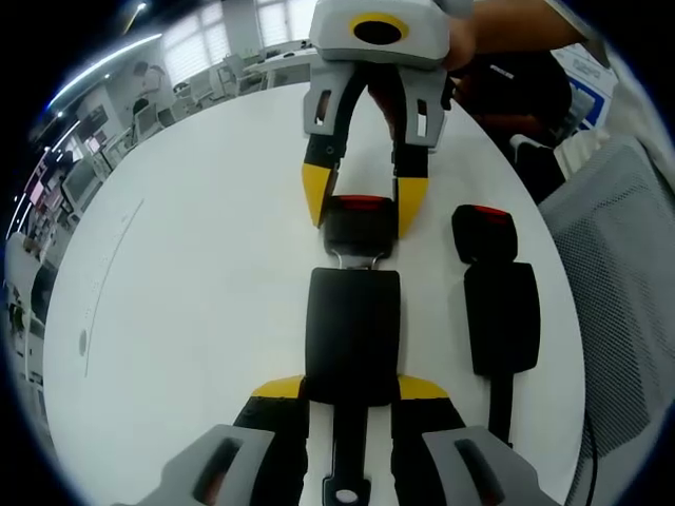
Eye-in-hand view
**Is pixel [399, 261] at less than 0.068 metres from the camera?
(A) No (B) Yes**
A

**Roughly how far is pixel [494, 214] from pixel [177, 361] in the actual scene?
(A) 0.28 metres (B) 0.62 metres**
A

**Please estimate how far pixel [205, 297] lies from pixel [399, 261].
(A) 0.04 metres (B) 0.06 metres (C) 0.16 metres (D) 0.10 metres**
C

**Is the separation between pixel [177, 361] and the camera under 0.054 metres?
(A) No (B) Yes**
A

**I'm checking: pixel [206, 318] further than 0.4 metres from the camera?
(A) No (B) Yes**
A

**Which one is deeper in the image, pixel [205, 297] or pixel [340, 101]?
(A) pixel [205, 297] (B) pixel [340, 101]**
A

